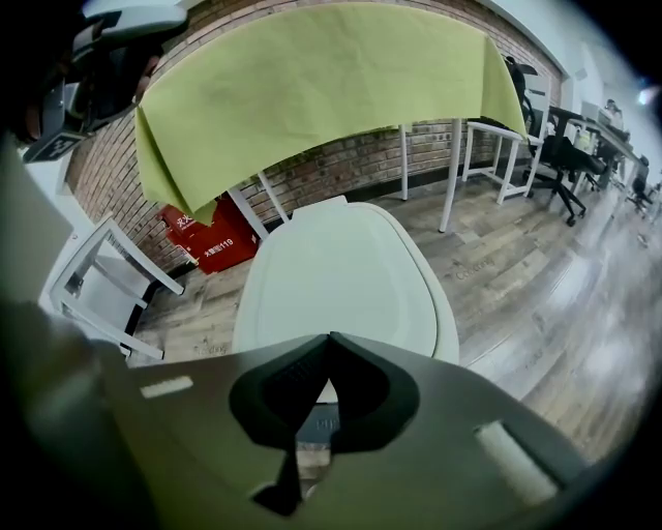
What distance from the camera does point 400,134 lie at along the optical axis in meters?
0.648

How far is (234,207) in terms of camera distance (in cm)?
78.7

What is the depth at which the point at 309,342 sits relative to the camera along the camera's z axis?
0.094 metres

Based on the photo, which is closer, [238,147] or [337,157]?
[238,147]

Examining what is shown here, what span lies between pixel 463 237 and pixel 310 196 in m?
0.860

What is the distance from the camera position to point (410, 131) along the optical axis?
2.403ft

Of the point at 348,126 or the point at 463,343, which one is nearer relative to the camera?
the point at 348,126

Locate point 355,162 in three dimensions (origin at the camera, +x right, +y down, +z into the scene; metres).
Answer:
(0.139, -0.573, 0.828)

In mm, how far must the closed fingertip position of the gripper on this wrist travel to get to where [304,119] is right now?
293

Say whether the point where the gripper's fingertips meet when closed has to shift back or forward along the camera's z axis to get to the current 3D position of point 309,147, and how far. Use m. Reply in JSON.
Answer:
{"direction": "forward", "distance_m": 0.119}

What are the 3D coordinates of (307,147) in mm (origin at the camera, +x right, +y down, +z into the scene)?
(-39, -184, 224)

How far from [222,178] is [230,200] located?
26.93 inches

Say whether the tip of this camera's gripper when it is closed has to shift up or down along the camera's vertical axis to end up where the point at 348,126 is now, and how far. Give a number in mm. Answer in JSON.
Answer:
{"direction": "up", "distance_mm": 274}

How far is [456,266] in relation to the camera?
52.0cm

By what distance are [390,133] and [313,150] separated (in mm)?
462

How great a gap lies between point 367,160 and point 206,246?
1.079 metres

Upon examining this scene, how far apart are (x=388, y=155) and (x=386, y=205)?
0.313m

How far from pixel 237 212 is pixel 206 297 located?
54.8 cm

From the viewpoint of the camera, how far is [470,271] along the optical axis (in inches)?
19.20

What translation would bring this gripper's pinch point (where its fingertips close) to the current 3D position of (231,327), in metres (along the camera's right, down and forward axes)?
(-0.454, 0.260, 0.507)

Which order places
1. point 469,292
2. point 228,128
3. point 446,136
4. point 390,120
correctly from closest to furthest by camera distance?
1. point 228,128
2. point 390,120
3. point 469,292
4. point 446,136

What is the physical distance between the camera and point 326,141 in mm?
223

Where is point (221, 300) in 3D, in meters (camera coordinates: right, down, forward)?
(-0.599, 0.225, 0.739)

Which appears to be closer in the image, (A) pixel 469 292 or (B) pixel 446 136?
(A) pixel 469 292

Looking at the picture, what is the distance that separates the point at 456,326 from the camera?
398mm

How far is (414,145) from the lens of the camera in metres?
0.793

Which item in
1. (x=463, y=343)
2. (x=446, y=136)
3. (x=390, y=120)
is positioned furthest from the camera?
(x=446, y=136)
